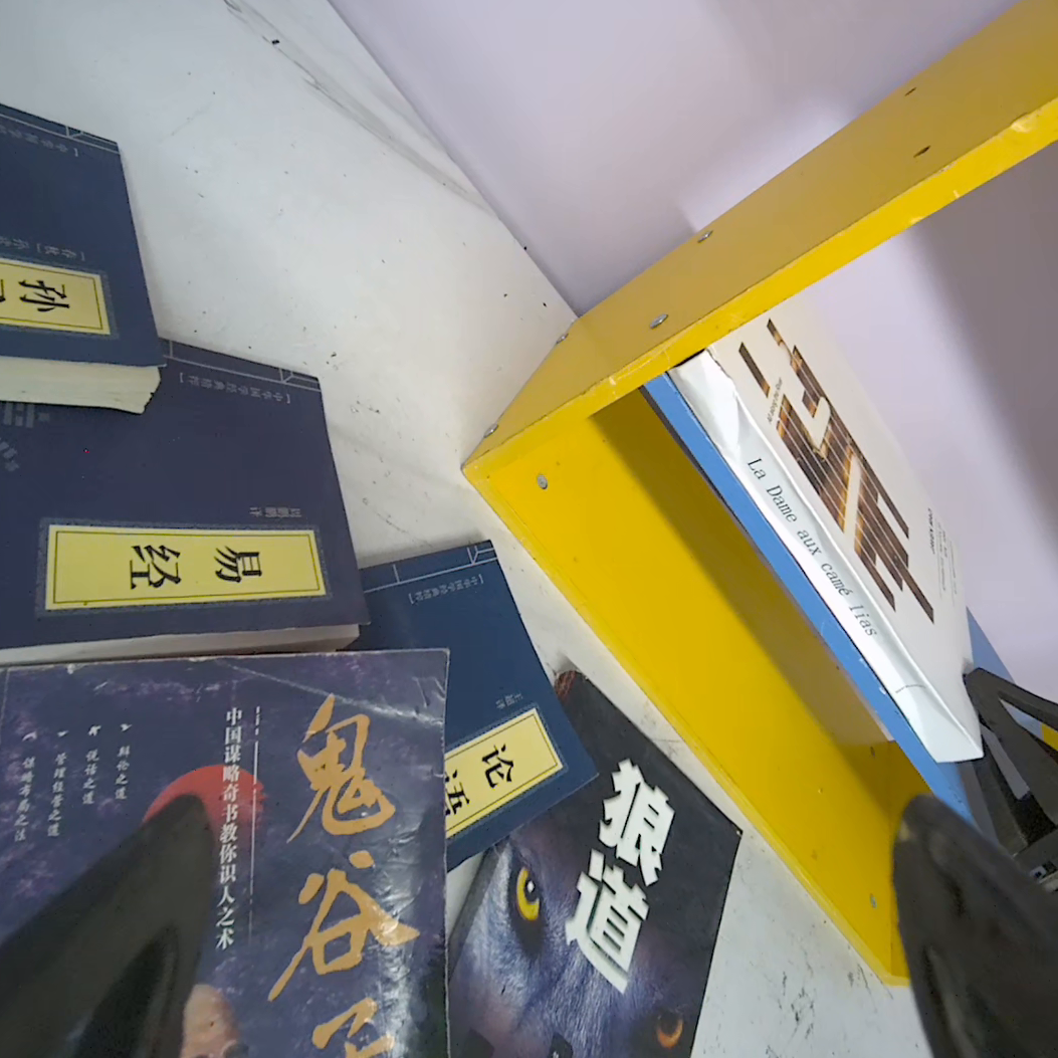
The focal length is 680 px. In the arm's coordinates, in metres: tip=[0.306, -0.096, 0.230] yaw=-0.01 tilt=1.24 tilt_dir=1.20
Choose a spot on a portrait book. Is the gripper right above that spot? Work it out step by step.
Portrait book: pixel (261, 799)
Going straight down, the gripper lands at: (71, 918)
Error right in the image ≈ 0.038 m
Error up in the image ≈ 0.032 m
Image right, in the arm's axes = (cos(yaw), sin(yaw)) = (cos(-0.01), sin(-0.01)) = (1.000, -0.010)
Image up, in the arm's axes = (-sin(yaw), cos(yaw)) = (0.010, 1.000)
Move = error right × image right + error up × image up = 0.038 × (1.000, -0.010) + 0.032 × (0.010, 1.000) = (0.038, 0.032) m
Target = tip + move = (0.306, -0.096) + (0.038, 0.032) = (0.344, -0.064) m
Length of the move = √(0.038² + 0.032²) = 0.050 m
Lined up (within 0.02 m)? 0.050 ≥ 0.02, so no
